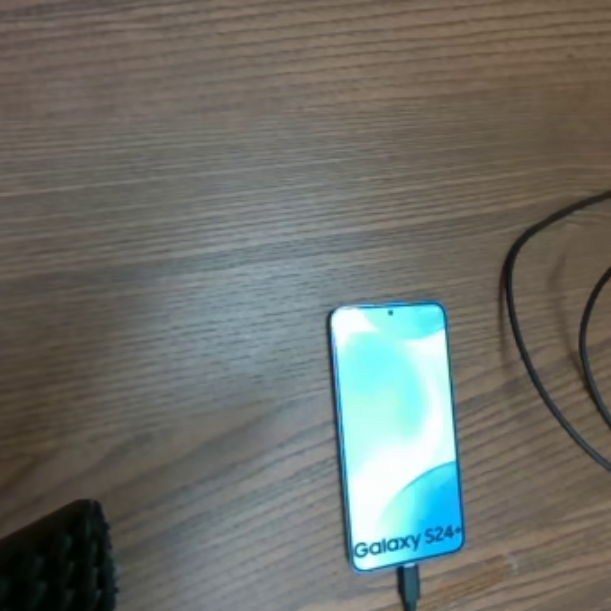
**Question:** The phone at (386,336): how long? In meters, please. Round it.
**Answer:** About 0.16 meters.

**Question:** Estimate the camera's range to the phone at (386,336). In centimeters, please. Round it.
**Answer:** 36 centimeters or so.

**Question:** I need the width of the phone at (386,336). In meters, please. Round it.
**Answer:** Probably around 0.07 meters.

